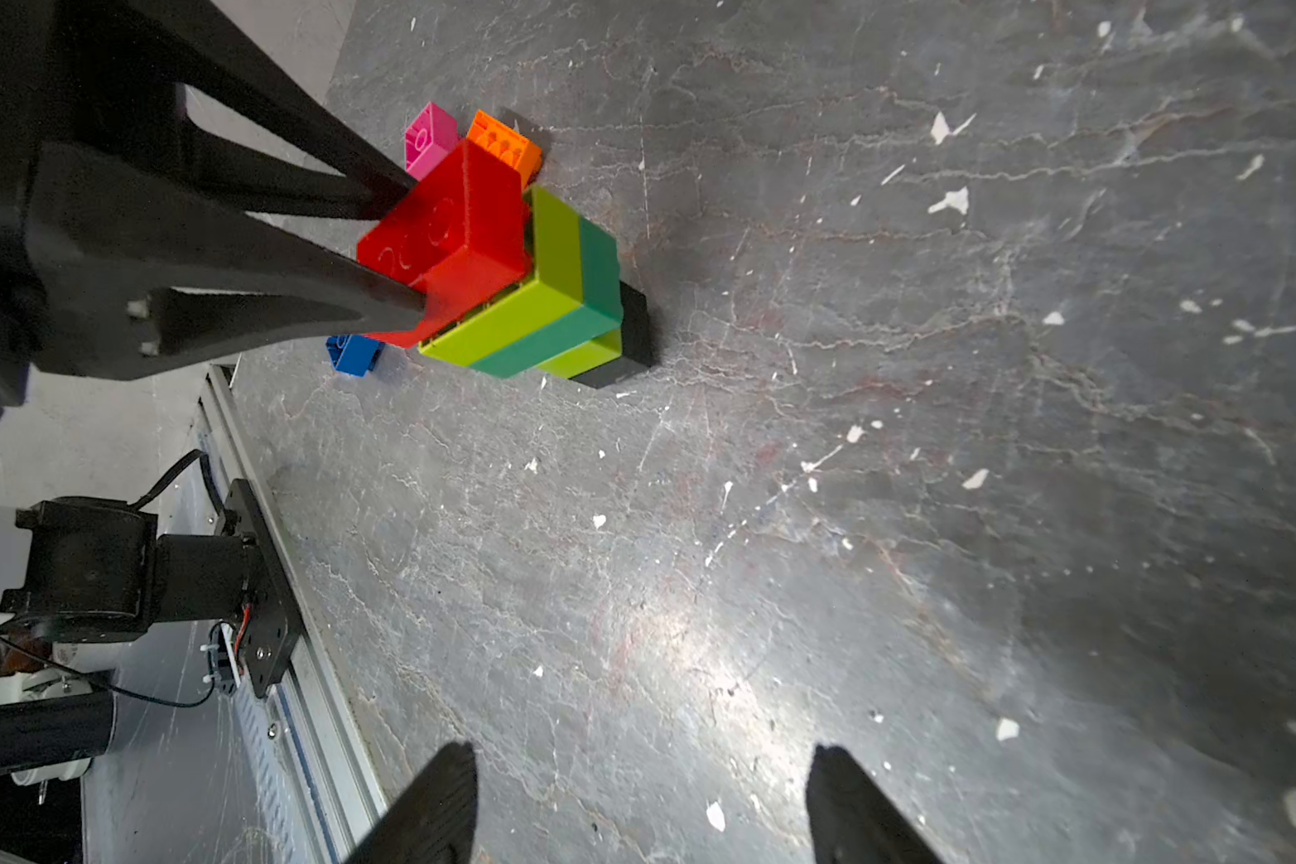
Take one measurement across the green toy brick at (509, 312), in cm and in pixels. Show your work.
Real span ≈ 5.9 cm
Opposite edges: (473, 365), (577, 215)
Span in pixels = √((577 - 473)² + (365 - 215)²) = 183 px
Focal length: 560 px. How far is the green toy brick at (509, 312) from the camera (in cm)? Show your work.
Distance from the camera = focal length × real span / span in pixels = 560 × 5.9 / 183 = 18.1 cm
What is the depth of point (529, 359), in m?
0.20
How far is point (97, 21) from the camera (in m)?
0.12
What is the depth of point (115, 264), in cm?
11.2
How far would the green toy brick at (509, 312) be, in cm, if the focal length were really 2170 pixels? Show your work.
Distance from the camera = focal length × real span / span in pixels = 2170 × 5.9 / 183 = 70.0 cm
